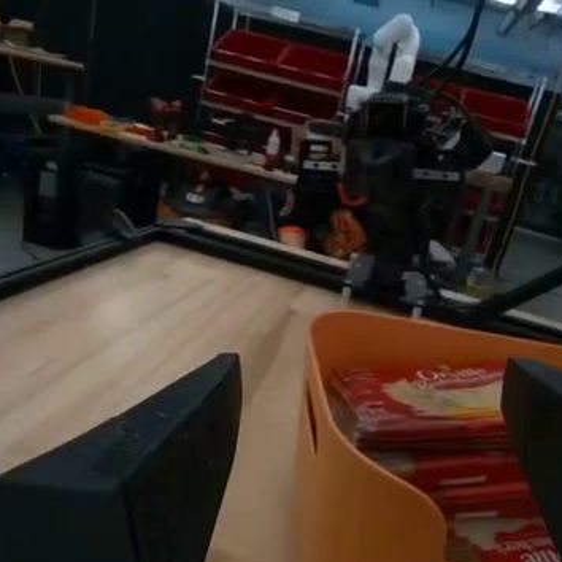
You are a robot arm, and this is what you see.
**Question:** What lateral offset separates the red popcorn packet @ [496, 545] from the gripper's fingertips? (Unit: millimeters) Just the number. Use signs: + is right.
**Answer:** 80

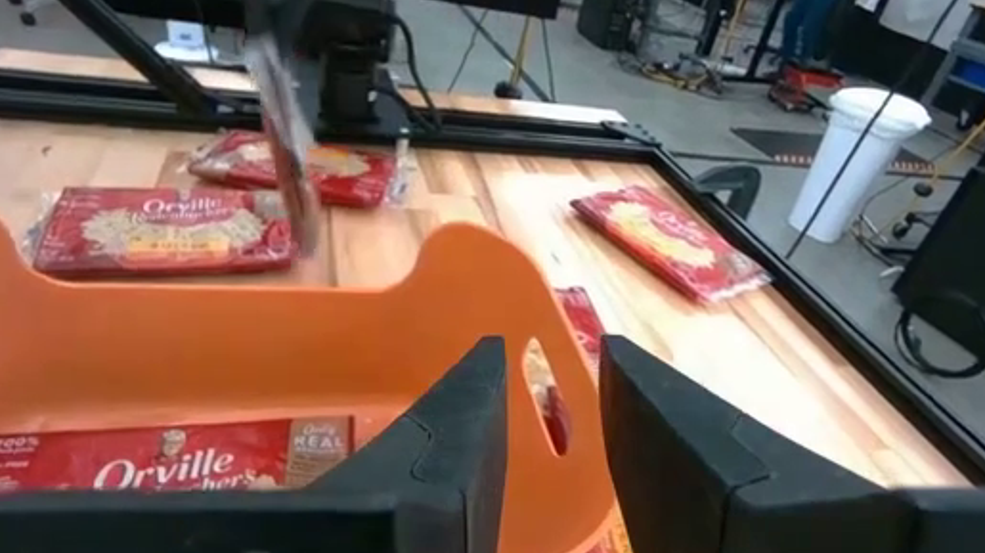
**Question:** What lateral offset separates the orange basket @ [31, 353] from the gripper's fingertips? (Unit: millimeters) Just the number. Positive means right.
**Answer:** -227

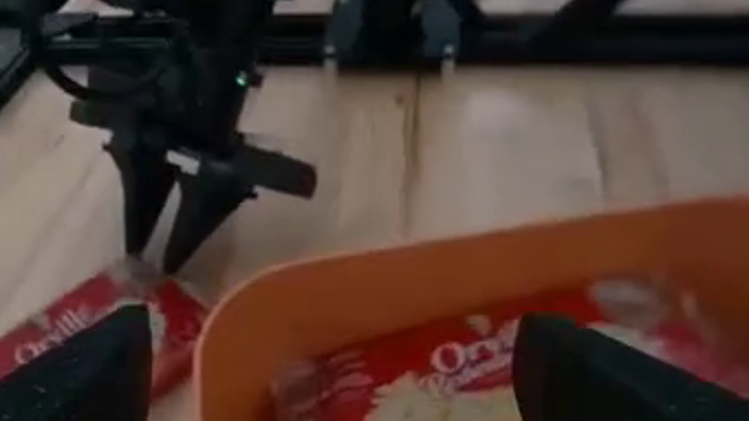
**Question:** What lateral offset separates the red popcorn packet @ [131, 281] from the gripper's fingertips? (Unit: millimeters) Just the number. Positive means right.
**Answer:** -110

